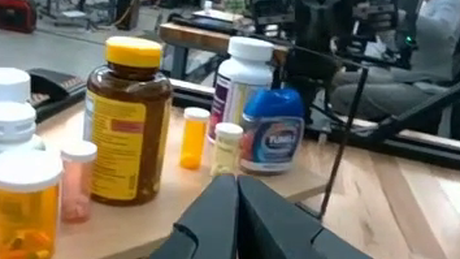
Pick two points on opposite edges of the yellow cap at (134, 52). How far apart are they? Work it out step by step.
Real span: about 4.3 cm
Edge pixels: (107, 52), (160, 52)
Span in pixels = 160 - 107 = 53 px
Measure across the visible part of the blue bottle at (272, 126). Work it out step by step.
Real span: about 9.3 cm
Edge pixels: (271, 174), (274, 90)
Span in pixels = sqrt((274 - 271)^2 + (174 - 90)^2) = 84 px
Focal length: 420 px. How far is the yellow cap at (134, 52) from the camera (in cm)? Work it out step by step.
Distance from the camera = focal length * real span / span in pixels = 420 * 4.3 / 53 = 34.1 cm
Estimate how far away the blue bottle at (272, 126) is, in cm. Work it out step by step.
Distance from the camera = focal length * real span / span in pixels = 420 * 9.3 / 84 = 46.5 cm
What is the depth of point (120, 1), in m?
5.363
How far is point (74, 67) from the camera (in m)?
3.887
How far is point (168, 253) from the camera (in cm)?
6.5
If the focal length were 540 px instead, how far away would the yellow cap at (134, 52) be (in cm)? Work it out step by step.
Distance from the camera = focal length * real span / span in pixels = 540 * 4.3 / 53 = 43.8 cm
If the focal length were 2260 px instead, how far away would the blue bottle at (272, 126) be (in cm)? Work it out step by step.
Distance from the camera = focal length * real span / span in pixels = 2260 * 9.3 / 84 = 250.2 cm
